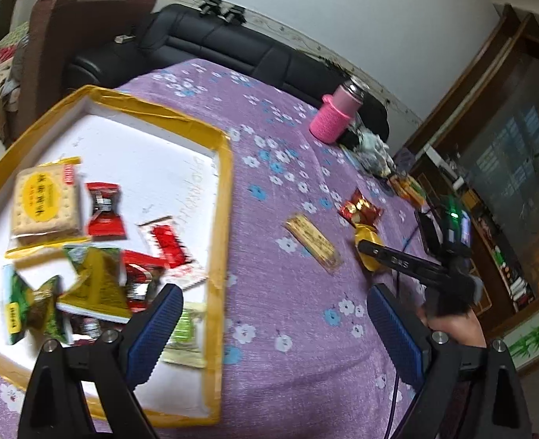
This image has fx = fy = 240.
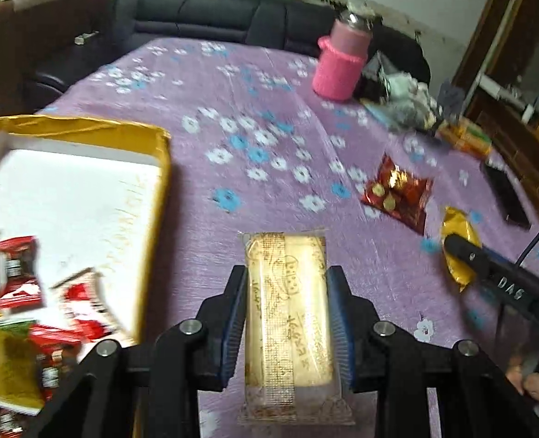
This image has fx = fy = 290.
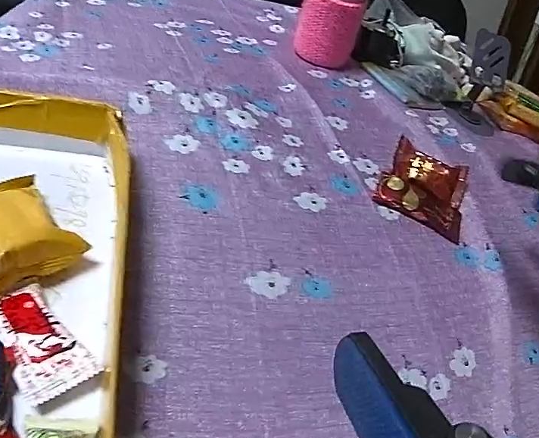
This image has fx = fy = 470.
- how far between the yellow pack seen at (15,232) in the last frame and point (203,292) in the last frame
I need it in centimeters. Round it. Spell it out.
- Eleven centimetres
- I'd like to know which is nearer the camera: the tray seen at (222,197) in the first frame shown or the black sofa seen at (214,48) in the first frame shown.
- The tray
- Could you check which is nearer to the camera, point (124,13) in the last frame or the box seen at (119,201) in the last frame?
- The box seen at (119,201) in the last frame
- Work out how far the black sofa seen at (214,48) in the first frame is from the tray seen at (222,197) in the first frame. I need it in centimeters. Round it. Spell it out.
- One hundred thirty-eight centimetres
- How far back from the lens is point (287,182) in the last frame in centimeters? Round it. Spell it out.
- Thirty-seven centimetres
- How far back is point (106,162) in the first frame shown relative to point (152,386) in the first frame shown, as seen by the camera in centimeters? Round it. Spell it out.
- Nine centimetres
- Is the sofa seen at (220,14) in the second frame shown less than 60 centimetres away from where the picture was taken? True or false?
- False
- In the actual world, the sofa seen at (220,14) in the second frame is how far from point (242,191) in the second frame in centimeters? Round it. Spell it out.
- One hundred twenty-nine centimetres
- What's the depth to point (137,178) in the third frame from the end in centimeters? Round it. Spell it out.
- Twenty-three centimetres
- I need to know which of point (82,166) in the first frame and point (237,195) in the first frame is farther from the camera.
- Point (237,195) in the first frame
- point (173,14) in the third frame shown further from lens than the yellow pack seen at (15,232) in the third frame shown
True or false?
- True
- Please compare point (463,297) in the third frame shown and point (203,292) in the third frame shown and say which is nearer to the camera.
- Point (203,292) in the third frame shown
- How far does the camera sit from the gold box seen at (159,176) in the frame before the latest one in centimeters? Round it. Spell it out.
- Twenty centimetres
